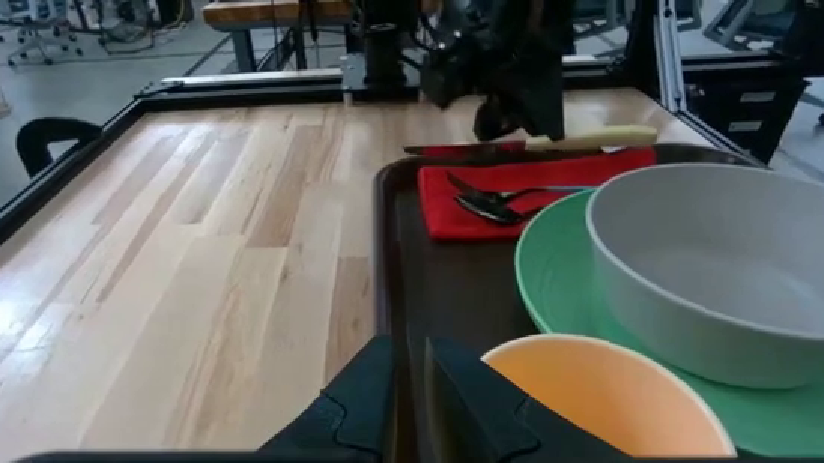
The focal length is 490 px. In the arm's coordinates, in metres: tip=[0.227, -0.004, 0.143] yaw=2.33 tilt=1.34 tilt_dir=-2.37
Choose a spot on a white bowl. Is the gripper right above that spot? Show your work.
White bowl: at (721, 238)
Where the gripper would land: below the picture
Gap right in the picture ~ 0.225 m
Gap up in the picture ~ 0.212 m
Picture right, in the arm's axes = (cos(yaw), sin(yaw)) = (cos(2.33), sin(2.33)) = (-0.688, 0.725)
Picture up, in the arm's axes = (-sin(yaw), cos(yaw)) = (-0.725, -0.688)
Move = gap right * picture right + gap up * picture up = 0.225 * (-0.688, 0.725) + 0.212 * (-0.725, -0.688) = (-0.308, 0.017) m
Goal = tip + move = (0.227, -0.004) + (-0.308, 0.017) = (-0.081, 0.013) m
Distance to move = sqrt((-0.308)**2 + 0.017**2) = 0.308 m
Lined up (within 0.02 m)? 0.308 >= 0.02, so no
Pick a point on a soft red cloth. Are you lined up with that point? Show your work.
Soft red cloth: at (453, 223)
Where the gripper would land: below the picture
Gap right in the picture ~ 0.051 m
Gap up in the picture ~ 0.293 m
Picture right, in the arm's axes = (cos(yaw), sin(yaw)) = (cos(2.33), sin(2.33)) = (-0.688, 0.725)
Picture up, in the arm's axes = (-sin(yaw), cos(yaw)) = (-0.725, -0.688)
Move = gap right * picture right + gap up * picture up = 0.051 * (-0.688, 0.725) + 0.293 * (-0.725, -0.688) = (-0.248, -0.165) m
Goal = tip + move = (0.227, -0.004) + (-0.248, -0.165) = (-0.021, -0.169) m
Distance to move = sqrt((-0.248)**2 + (-0.165)**2) = 0.298 m
Lined up (within 0.02 m)? 0.298 >= 0.02, so no
